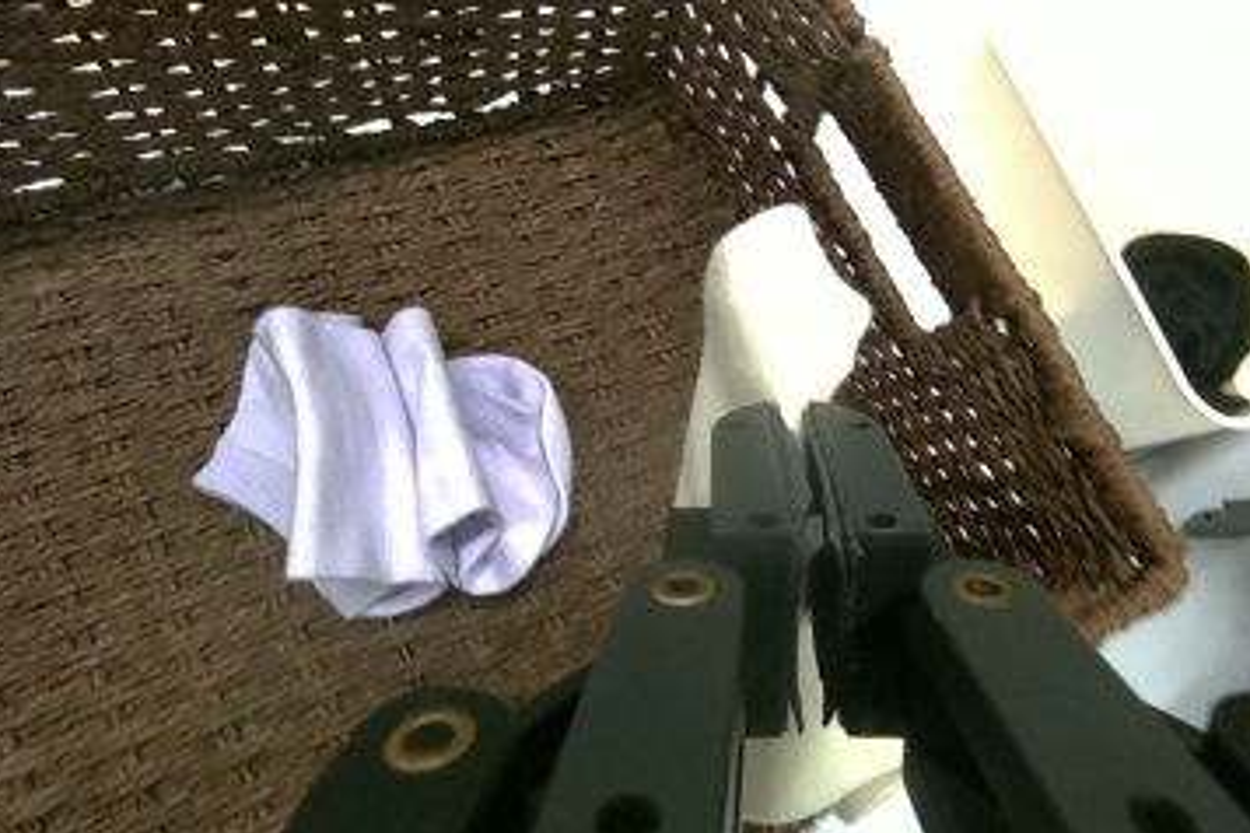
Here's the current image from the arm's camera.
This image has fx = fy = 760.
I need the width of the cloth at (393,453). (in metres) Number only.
0.077
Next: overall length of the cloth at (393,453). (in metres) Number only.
0.114
